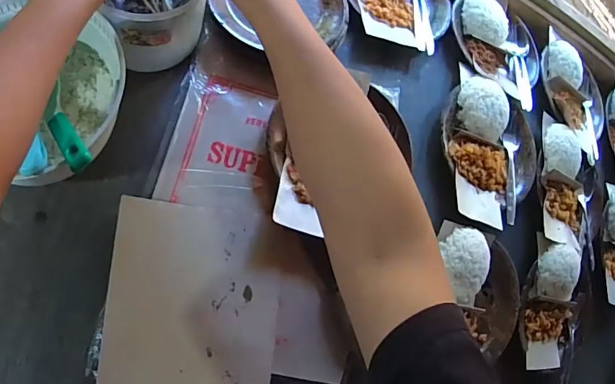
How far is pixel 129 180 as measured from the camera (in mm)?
471

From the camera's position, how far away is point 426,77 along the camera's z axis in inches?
24.83

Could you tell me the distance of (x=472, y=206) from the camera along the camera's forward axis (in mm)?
557

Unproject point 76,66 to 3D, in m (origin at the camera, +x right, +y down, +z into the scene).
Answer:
(-0.262, -0.143, 0.444)

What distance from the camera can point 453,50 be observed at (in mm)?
647

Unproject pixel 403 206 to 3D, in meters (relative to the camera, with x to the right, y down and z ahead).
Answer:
(0.068, 0.011, 0.311)

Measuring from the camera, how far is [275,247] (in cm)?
50.3

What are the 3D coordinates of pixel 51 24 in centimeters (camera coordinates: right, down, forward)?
(-19.1, -12.7, 27.8)

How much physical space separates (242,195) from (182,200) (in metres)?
0.07

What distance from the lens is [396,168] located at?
1.048ft

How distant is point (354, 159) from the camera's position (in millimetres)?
320

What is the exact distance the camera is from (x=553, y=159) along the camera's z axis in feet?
2.09

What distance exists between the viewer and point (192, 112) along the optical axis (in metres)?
0.50
